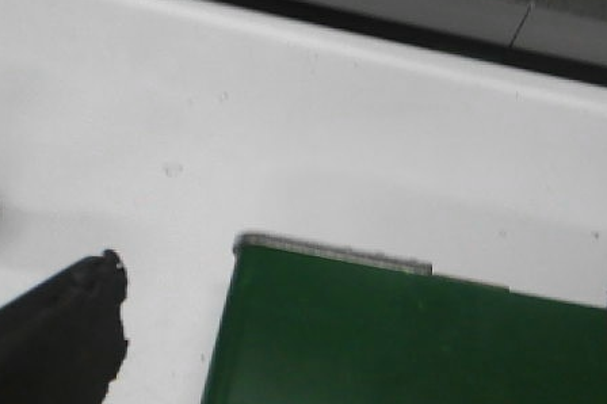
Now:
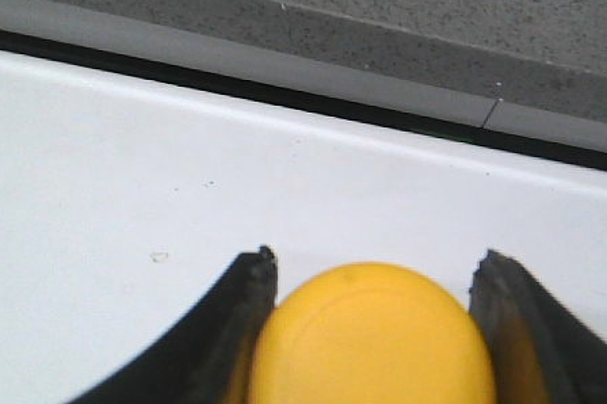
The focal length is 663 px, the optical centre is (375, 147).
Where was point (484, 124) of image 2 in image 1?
[513, 41]
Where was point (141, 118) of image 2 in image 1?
[150, 24]
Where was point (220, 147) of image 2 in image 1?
[232, 54]
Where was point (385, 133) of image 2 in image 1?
[406, 47]
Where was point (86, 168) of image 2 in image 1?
[92, 70]
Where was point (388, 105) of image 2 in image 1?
[410, 17]
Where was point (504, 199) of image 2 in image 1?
[533, 116]
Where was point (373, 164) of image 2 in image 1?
[393, 77]
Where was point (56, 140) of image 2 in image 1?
[61, 41]
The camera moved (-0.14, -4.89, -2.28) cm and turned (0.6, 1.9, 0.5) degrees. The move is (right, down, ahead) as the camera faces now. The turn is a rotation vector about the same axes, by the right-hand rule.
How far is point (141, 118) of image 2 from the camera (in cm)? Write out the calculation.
In image 1: (150, 24)
Lens distortion: small
Without the rotation = (150, 24) rotated by (-0.6, -1.9, -0.5) degrees = (125, 32)
Disparity in y = 32 − 118 = -86 px
Pixels from centre = 32 − 147 = -115 px
Depth = (focal length × move down − pixels from centre × move ahead) / disparity = (663 × (-4.89) − (-115) × (-2.28)) / (-86) = (-3242.07 − 262.2) / (-86) = -3504.27 / (-86) = 40.7 cm
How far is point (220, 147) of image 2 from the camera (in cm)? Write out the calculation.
In image 1: (232, 54)
Lens distortion: small
Without the rotation = (232, 54) rotated by (-0.6, -1.9, -0.5) degrees = (208, 62)
Disparity in y = 62 − 147 = -85 px
Pixels from centre = 62 − 147 = -85 px
Depth = (focal length × move down − pixels from centre × move ahead) / disparity = (663 × (-4.89) − (-85) × (-2.28)) / (-85) = (-3242.07 − 193.8) / (-85) = -3435.87 / (-85) = 40.4 cm
